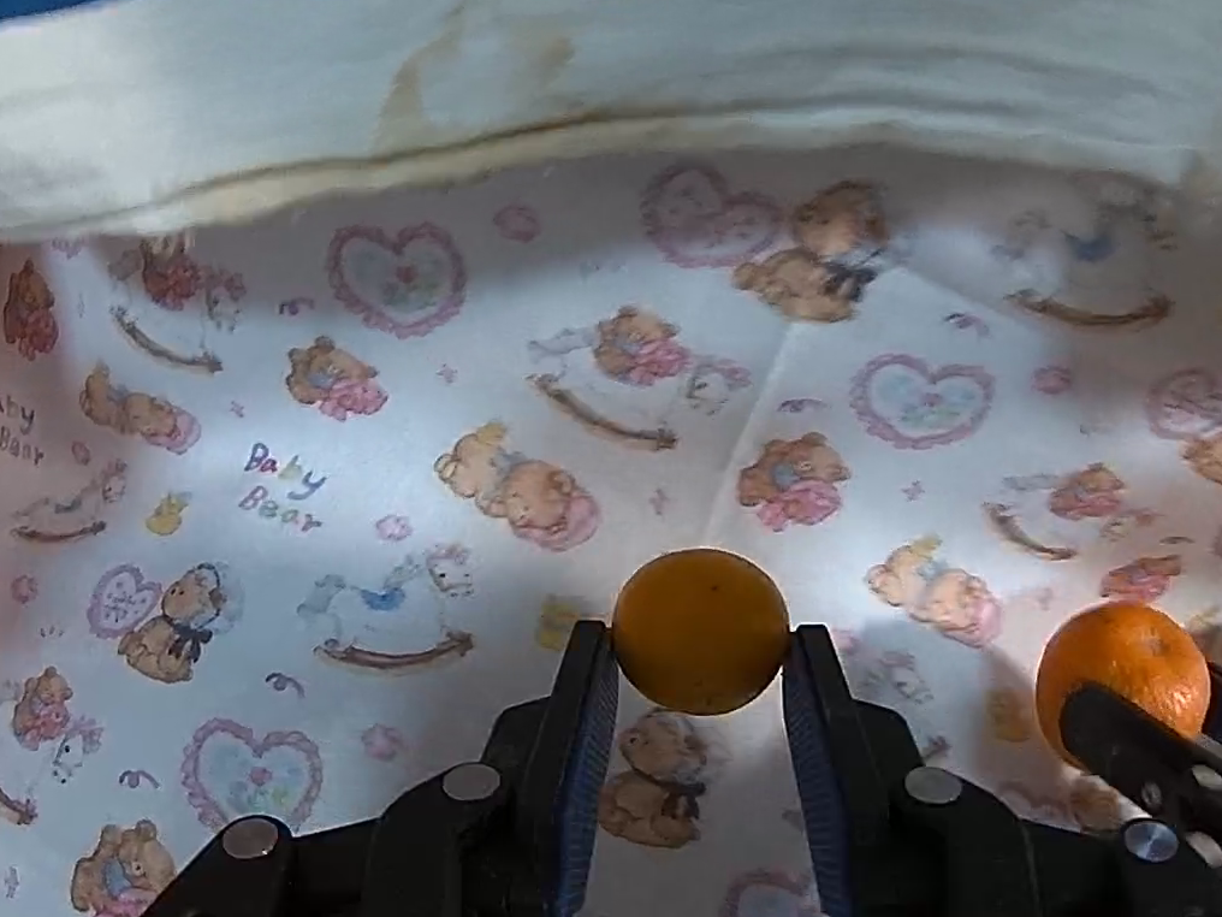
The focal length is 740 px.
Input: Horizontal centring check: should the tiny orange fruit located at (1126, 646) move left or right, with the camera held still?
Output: Left.
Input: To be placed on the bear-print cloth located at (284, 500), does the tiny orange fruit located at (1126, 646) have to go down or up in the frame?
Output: Up.
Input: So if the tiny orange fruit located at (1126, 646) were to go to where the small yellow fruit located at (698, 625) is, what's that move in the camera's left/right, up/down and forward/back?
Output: Left by 109 mm; up by 23 mm; back by 49 mm.
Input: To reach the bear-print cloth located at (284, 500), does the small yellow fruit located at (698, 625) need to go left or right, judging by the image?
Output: Left.
